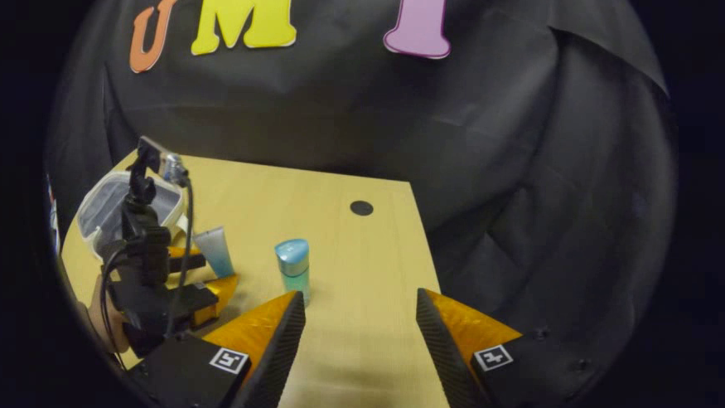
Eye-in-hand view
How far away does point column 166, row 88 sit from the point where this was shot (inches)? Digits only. 22.4
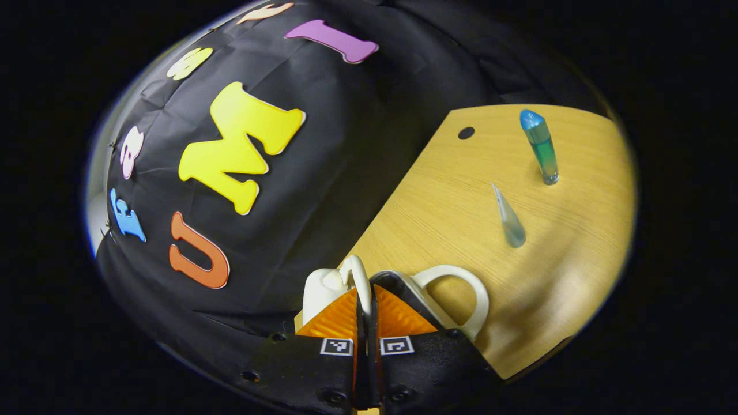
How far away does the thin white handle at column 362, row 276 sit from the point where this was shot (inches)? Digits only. 5.1
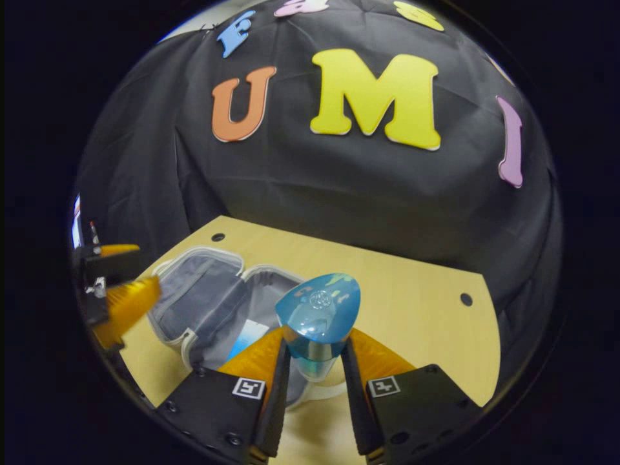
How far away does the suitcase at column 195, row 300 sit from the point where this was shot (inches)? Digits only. 13.7
